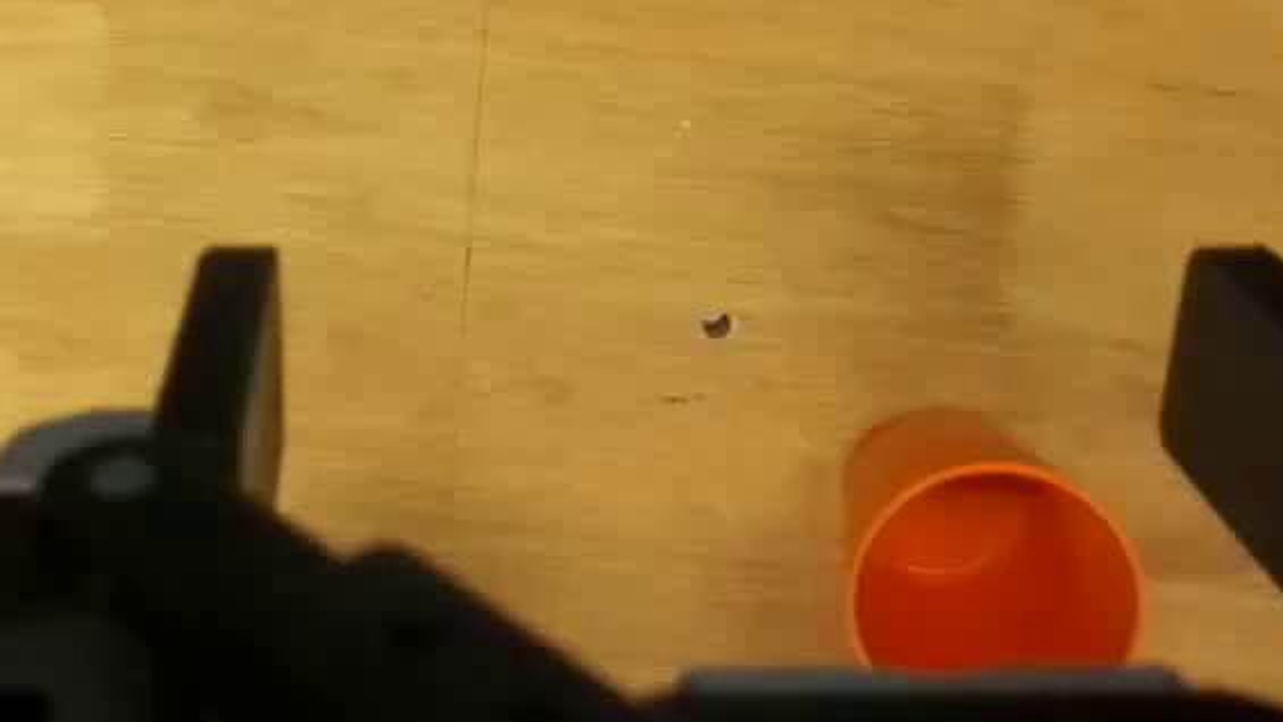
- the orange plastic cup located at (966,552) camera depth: 520 millimeters
